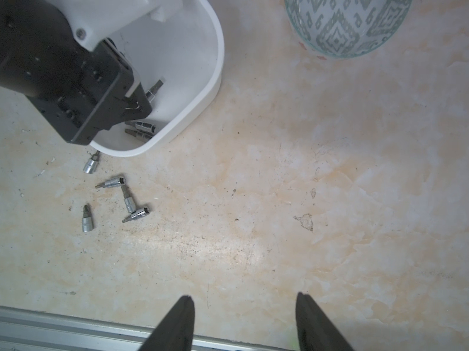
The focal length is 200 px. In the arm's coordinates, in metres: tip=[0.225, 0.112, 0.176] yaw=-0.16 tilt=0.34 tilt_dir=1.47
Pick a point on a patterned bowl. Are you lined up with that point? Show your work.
Patterned bowl: pixel (342, 28)
Where the gripper would land: (249, 210)
Error right in the image ≈ 0.102 m
Error up in the image ≈ 0.201 m
Image right, in the arm's axes = (cos(yaw), sin(yaw)) = (cos(-0.16), sin(-0.16)) = (0.987, -0.159)
Image up, in the arm's axes = (-sin(yaw), cos(yaw)) = (0.159, 0.987)
Move = error right × image right + error up × image up = 0.102 × (0.987, -0.159) + 0.201 × (0.159, 0.987) = (0.133, 0.182) m
New position = tip + move = (0.225, 0.112) + (0.133, 0.182) = (0.358, 0.294) m
Length of the move = √(0.133² + 0.182²) = 0.225 m
Lined up (within 0.02 m)? 0.225 ≥ 0.02, so no
